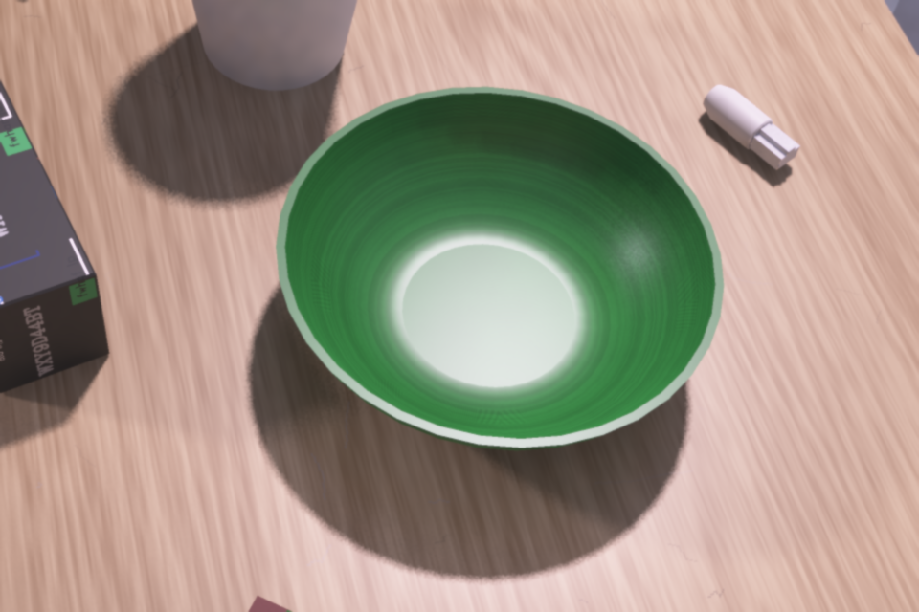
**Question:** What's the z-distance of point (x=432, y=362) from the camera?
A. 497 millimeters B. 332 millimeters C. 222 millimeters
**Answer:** A

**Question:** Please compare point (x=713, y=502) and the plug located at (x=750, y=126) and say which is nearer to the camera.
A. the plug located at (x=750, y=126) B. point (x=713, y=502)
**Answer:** B

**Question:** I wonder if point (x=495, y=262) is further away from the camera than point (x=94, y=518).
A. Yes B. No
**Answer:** A

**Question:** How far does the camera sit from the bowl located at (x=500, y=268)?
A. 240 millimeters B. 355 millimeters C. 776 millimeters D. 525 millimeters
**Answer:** D

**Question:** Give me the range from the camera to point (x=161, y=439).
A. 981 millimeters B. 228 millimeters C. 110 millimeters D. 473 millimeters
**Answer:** D

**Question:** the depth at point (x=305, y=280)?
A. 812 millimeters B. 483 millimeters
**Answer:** B

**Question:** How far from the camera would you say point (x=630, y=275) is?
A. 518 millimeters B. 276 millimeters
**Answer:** A

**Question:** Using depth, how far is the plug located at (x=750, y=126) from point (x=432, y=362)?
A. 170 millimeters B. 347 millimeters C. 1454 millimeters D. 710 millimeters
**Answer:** A

